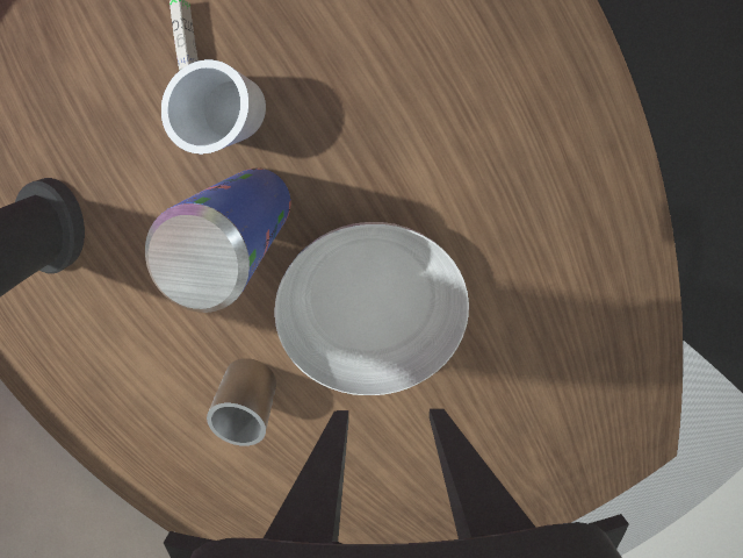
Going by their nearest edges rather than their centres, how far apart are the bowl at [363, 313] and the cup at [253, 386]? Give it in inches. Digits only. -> 1.8
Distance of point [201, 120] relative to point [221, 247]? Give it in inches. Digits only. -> 5.6
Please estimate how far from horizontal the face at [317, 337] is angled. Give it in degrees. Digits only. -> 37
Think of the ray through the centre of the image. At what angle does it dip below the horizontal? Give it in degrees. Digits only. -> 66
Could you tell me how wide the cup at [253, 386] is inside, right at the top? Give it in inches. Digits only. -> 1.7
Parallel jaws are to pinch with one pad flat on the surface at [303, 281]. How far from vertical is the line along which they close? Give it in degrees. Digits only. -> 38
